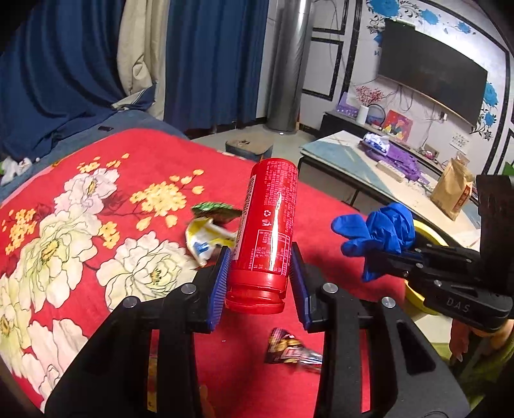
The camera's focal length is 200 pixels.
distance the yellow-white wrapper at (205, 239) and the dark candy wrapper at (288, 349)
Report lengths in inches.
5.2 inches
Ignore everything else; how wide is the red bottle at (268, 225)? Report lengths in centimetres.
3.1 centimetres
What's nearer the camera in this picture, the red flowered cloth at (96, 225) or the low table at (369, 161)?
The red flowered cloth
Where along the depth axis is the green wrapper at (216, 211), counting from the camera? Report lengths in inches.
7.4 inches
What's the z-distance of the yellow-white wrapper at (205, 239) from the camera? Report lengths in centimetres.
19.6 centimetres
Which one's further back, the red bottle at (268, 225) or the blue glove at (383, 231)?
The blue glove
